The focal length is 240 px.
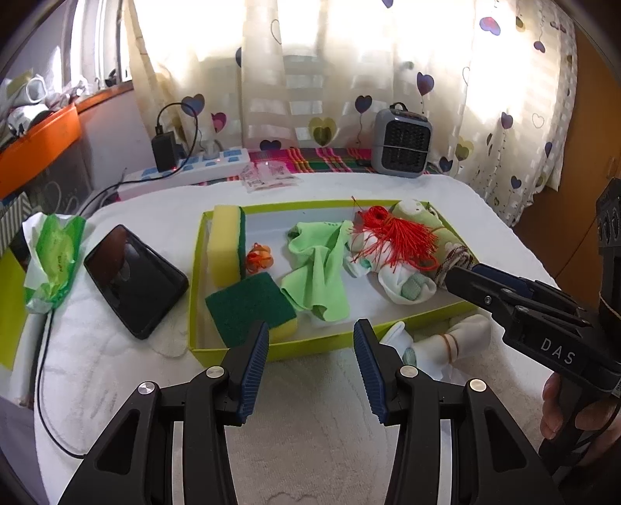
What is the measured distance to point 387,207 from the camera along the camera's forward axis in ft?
0.900

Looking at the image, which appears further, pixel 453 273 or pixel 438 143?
pixel 438 143

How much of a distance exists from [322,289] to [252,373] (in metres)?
0.102

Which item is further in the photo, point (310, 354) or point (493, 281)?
point (310, 354)

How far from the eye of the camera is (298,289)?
0.183 metres

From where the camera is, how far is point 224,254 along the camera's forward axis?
17.4cm

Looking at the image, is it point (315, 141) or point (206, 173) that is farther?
point (315, 141)

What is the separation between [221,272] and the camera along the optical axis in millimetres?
182

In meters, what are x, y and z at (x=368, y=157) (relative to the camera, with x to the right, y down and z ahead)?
(0.132, -0.238, 0.487)

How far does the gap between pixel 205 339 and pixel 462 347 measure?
19.6cm

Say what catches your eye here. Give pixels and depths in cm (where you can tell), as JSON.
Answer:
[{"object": "red tassel", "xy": [392, 241], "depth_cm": 21.0}, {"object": "light green cloth", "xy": [318, 272], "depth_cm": 18.4}, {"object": "black phone", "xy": [134, 280], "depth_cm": 19.0}, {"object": "green tissue pack", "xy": [52, 260]}, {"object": "small orange hair tie", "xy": [259, 259]}]

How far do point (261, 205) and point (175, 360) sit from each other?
16.9 centimetres

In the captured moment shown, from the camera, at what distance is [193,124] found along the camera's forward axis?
354 mm

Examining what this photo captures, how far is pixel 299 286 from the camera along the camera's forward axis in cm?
18.4

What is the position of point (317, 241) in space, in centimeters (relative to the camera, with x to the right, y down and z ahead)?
(0.7, -2.0, 21.7)

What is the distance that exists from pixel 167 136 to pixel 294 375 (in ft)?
1.321

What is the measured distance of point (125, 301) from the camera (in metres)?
0.174

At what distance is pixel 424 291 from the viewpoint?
0.189m
